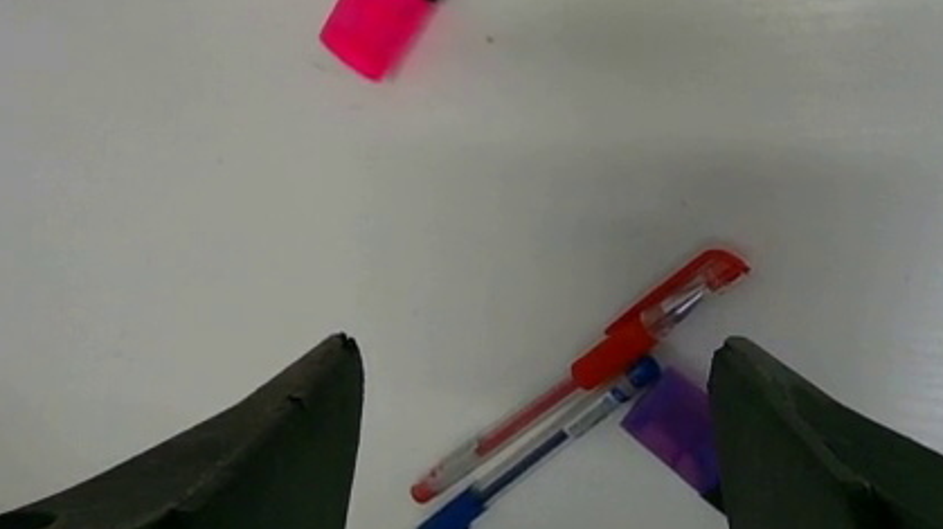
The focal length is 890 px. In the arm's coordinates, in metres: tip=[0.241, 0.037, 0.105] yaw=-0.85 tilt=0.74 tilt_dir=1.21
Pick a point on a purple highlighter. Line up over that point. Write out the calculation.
Purple highlighter: at (674, 428)
Where the gripper would land: (704, 214)
Error right in the picture: about -0.004 m
Error up in the picture: about -0.063 m
Picture right, in the arm's axes = (cos(yaw), sin(yaw)) = (cos(-0.85), sin(-0.85)) = (0.660, -0.751)
Picture up, in the arm's axes = (-sin(yaw), cos(yaw)) = (0.751, 0.660)
Move = error right * picture right + error up * picture up = -0.004 * (0.660, -0.751) + (-0.063) * (0.751, 0.660) = (-0.050, -0.039) m
Target = tip + move = (0.241, 0.037) + (-0.050, -0.039) = (0.191, -0.002) m
Length of the move = sqrt((-0.050)^2 + (-0.039)^2) = 0.063 m
Lined up before moving (within 0.02 m)? 0.063 >= 0.02, so no
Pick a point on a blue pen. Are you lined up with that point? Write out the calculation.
Blue pen: at (505, 478)
Where the gripper would land: (704, 214)
Error right in the picture: about -0.065 m
Error up in the picture: about -0.096 m
Picture right, in the arm's axes = (cos(yaw), sin(yaw)) = (cos(-0.85), sin(-0.85)) = (0.660, -0.751)
Picture up, in the arm's axes = (-sin(yaw), cos(yaw)) = (0.751, 0.660)
Move = error right * picture right + error up * picture up = -0.065 * (0.660, -0.751) + (-0.096) * (0.751, 0.660) = (-0.115, -0.015) m
Target = tip + move = (0.241, 0.037) + (-0.115, -0.015) = (0.126, 0.022) m
Length of the move = sqrt((-0.115)^2 + (-0.015)^2) = 0.116 m
Lined up (within 0.02 m)? 0.116 >= 0.02, so no
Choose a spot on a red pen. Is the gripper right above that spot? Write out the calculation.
Red pen: at (588, 370)
Where the gripper would land: (704, 214)
Error right in the picture: about -0.033 m
Error up in the picture: about -0.052 m
Picture right, in the arm's axes = (cos(yaw), sin(yaw)) = (cos(-0.85), sin(-0.85)) = (0.660, -0.751)
Picture up, in the arm's axes = (-sin(yaw), cos(yaw)) = (0.751, 0.660)
Move = error right * picture right + error up * picture up = -0.033 * (0.660, -0.751) + (-0.052) * (0.751, 0.660) = (-0.061, -0.010) m
Target = tip + move = (0.241, 0.037) + (-0.061, -0.010) = (0.180, 0.027) m
Length of the move = sqrt((-0.061)^2 + (-0.010)^2) = 0.062 m
Lined up (within 0.02 m)? 0.062 >= 0.02, so no
